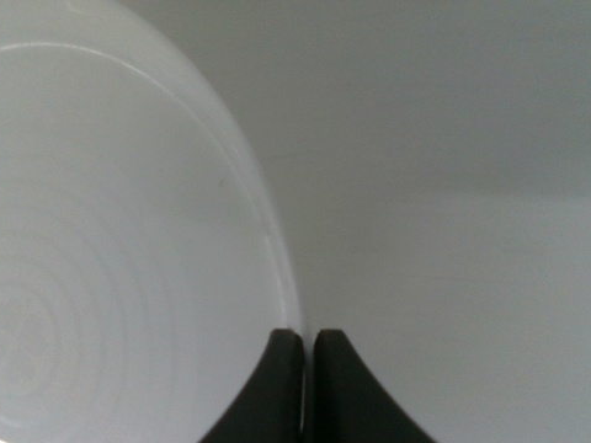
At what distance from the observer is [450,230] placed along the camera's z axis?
19.4 cm

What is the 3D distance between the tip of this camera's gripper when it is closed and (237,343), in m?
0.044

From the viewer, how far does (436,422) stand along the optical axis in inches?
7.42

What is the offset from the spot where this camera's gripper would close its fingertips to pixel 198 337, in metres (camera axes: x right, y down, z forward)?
(-0.031, 0.002, 0.042)

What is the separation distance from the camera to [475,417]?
0.186 m

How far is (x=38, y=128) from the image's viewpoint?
16.3cm

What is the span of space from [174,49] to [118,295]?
114mm

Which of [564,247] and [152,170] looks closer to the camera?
[152,170]

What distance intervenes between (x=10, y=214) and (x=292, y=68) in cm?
11.3

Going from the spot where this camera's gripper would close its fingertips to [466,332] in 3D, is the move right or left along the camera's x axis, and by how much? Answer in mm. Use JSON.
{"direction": "right", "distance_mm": 54}

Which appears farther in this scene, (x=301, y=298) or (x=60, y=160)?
(x=301, y=298)

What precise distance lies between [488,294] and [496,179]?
0.128 feet

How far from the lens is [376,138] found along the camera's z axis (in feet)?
0.668

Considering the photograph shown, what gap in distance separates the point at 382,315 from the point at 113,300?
91 millimetres

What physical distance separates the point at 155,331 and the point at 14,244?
0.050m

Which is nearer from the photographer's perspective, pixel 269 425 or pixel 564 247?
pixel 269 425

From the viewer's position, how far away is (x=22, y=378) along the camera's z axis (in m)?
0.165

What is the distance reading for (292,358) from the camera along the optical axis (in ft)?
0.331

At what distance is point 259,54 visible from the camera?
21.9 cm

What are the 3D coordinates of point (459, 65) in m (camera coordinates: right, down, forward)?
(0.058, -0.055, 0.199)

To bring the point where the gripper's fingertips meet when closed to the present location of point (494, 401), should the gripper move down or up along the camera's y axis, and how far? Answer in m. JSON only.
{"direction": "down", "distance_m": 0.027}

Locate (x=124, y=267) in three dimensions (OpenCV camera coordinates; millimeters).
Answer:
(-50, 14, 163)

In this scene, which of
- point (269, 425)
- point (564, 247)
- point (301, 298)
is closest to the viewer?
point (269, 425)

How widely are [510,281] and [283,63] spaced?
0.114m

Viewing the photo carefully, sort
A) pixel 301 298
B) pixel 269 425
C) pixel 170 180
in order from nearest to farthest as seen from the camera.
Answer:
pixel 269 425
pixel 170 180
pixel 301 298

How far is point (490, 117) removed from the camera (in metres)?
0.194

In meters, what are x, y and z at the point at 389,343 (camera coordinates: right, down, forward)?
(0.033, 0.043, 0.195)
